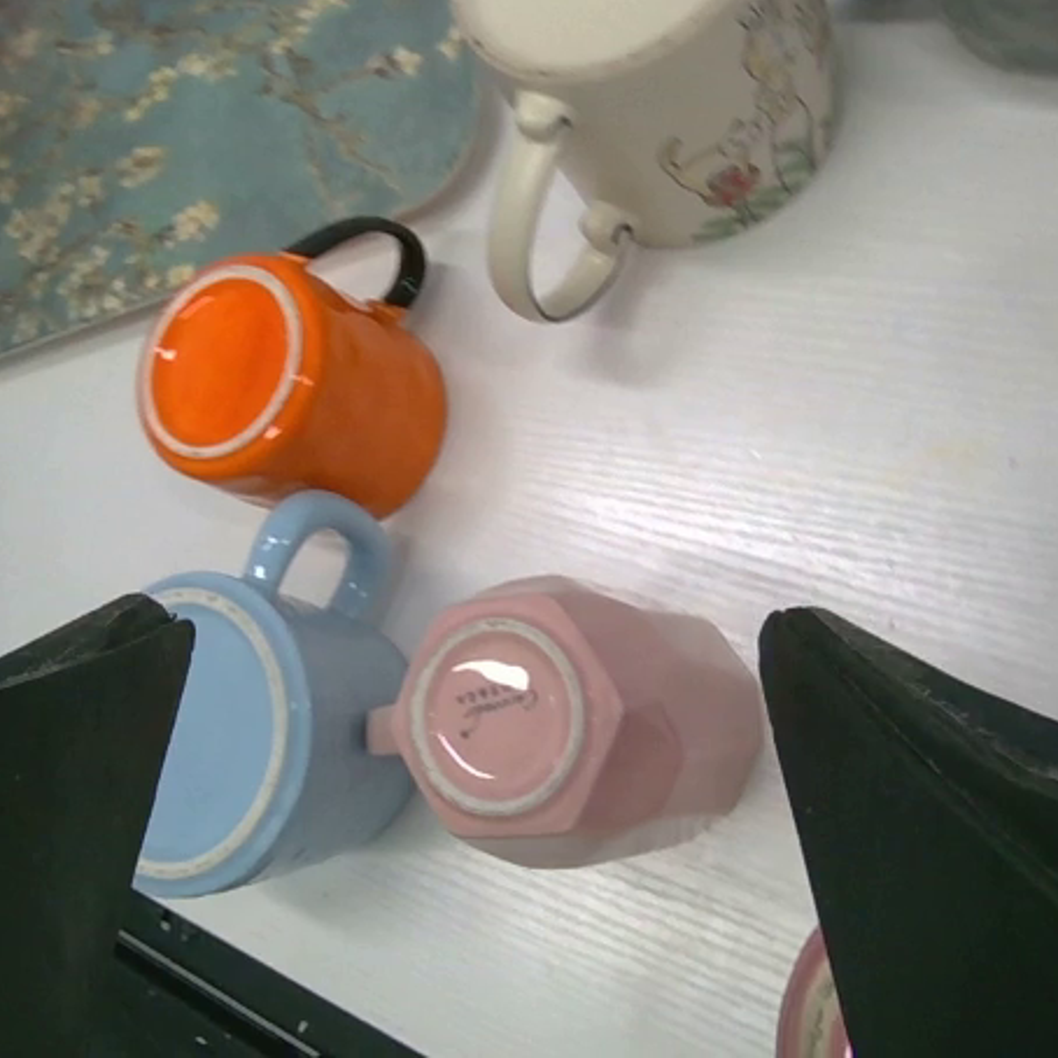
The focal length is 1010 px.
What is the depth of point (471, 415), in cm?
39.4
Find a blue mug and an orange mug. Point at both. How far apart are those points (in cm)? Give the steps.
Blue mug: at (278, 795), depth ≈ 30.1 cm
Orange mug: at (292, 388), depth ≈ 32.8 cm
Offset in the image plane ≈ 12.5 cm
Depth offset = 32.8 - 30.1 = 2.7 cm
Straight-line distance = √(offset in the image plane² + depth offset²) = √(12.5² + 2.7²) = 12.8 cm
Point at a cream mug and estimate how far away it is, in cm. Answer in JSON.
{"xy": [649, 43], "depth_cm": 26.7}
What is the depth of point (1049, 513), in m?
0.300
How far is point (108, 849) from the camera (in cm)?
12.1
